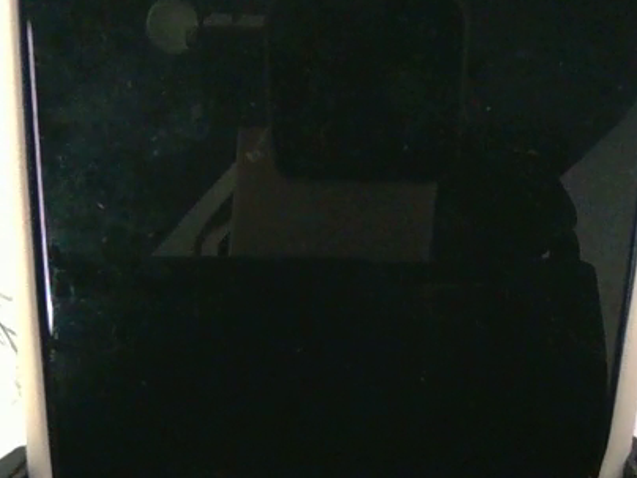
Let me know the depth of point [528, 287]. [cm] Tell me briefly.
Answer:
Point [528, 287] has a depth from the camera of 7.7 cm.
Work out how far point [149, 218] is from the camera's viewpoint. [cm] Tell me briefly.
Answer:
Measured from the camera, point [149, 218] is 7.5 cm away.
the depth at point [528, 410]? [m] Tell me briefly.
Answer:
Point [528, 410] appears at a camera distance of 0.080 m.
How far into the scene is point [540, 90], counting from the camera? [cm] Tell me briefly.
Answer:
In camera coordinates, point [540, 90] has a depth of 7.3 cm.
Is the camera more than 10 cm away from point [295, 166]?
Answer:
No.
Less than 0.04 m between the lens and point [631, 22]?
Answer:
No.
